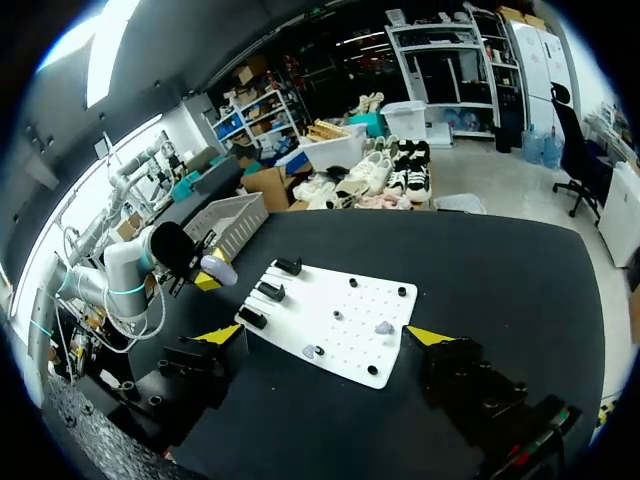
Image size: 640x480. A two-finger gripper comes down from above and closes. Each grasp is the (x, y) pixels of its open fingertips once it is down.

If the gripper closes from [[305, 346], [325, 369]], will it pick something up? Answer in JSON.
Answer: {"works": true}

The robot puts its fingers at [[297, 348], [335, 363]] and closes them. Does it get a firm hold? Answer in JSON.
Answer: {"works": true}

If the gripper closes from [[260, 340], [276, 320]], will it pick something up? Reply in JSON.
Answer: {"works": false, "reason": "slips"}

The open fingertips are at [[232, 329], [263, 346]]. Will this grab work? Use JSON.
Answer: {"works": false, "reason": "misses"}

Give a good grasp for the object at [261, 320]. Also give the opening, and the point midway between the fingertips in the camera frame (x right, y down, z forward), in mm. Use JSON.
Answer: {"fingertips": [[250, 330], [262, 311]], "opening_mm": 43, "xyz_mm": [-119, 123, 343]}

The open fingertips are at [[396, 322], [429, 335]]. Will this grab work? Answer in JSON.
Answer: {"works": false, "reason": "misses"}

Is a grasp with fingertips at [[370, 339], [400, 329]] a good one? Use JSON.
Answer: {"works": true}

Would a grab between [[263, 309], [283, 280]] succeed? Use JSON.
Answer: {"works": true}

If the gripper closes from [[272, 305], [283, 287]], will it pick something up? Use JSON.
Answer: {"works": true}

